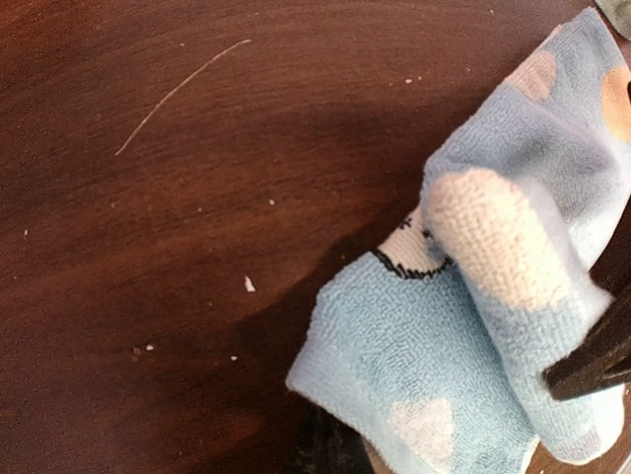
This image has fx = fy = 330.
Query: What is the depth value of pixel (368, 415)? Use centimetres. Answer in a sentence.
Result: From the lens, pixel (368, 415) is about 8.5 cm away.
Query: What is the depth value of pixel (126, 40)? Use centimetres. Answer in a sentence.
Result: From the lens, pixel (126, 40) is about 8.0 cm away.
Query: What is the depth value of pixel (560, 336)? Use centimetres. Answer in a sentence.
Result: From the lens, pixel (560, 336) is about 5.6 cm away.
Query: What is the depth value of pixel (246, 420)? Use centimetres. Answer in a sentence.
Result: From the lens, pixel (246, 420) is about 9.0 cm away.
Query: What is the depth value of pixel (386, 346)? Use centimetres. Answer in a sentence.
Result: From the lens, pixel (386, 346) is about 9.0 cm away.
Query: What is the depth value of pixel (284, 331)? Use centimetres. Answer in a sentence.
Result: From the lens, pixel (284, 331) is about 9.4 cm away.
